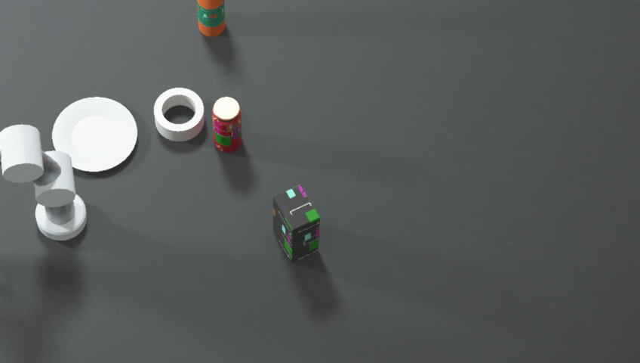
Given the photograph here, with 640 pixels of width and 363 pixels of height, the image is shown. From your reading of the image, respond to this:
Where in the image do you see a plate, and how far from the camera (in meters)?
(95, 133), 4.480 meters

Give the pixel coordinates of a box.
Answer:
(296, 223)

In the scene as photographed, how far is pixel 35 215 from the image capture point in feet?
14.283

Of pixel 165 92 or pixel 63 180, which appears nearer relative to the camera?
pixel 63 180

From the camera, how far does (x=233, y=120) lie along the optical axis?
434.9 centimetres

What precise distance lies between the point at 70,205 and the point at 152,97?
367mm

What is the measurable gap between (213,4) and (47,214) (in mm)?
601

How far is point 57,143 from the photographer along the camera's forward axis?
445.4 cm

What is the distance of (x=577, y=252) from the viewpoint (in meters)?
4.375

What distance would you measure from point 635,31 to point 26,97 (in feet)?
4.563

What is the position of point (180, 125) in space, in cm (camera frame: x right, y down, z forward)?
(-30.6, -12.2, 444.3)

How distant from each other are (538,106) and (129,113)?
0.915 metres

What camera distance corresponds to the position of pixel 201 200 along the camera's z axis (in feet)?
14.482

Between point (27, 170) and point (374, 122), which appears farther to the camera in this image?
point (374, 122)

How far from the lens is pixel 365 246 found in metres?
4.370

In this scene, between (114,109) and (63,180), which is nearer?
(63,180)

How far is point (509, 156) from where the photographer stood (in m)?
4.479

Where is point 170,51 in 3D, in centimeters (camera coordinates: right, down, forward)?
(-33.8, -29.3, 458.5)

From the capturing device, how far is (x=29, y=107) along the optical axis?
4512 mm
